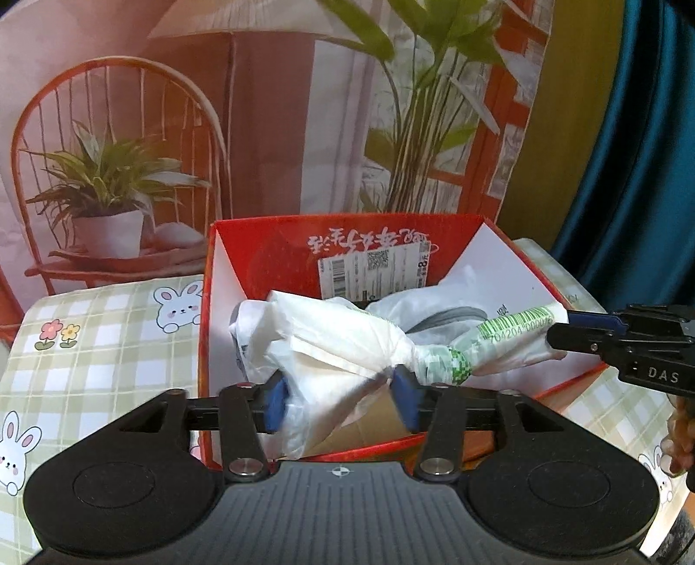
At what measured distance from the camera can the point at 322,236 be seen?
316 millimetres

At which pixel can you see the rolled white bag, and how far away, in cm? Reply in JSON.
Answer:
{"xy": [348, 343], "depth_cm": 14.2}

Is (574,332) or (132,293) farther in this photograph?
(132,293)

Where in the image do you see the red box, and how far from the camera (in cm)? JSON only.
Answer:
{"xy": [261, 244], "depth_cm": 30.5}

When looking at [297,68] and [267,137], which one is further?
[267,137]

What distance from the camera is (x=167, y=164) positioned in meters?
0.398

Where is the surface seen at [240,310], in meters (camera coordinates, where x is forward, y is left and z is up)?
(0.259, 0.082, -0.011)

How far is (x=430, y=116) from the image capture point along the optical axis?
427 mm

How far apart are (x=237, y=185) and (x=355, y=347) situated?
398 millimetres

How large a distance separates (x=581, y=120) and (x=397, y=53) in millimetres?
449

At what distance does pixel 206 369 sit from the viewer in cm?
17.1

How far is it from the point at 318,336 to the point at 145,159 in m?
0.425

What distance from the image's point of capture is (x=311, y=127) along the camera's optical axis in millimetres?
417

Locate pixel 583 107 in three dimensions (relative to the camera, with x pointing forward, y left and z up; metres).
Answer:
(0.450, -0.510, 0.398)

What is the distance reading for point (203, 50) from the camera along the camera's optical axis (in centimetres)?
30.2

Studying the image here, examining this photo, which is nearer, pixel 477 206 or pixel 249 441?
pixel 249 441

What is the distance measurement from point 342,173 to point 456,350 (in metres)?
0.373

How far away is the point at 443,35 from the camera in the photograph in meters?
0.339

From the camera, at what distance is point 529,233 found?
65.4 cm
